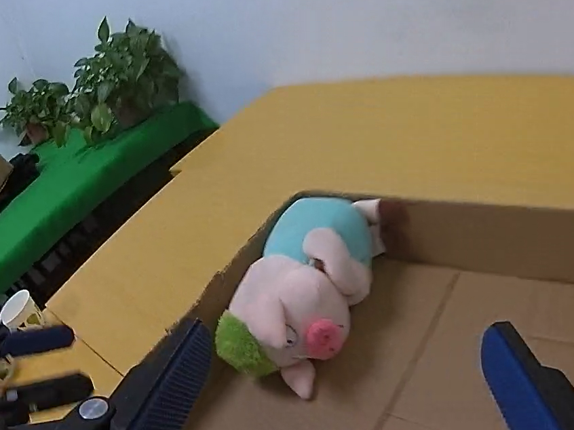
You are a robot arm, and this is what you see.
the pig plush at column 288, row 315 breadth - 0.088m.
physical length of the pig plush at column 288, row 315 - 0.181m.
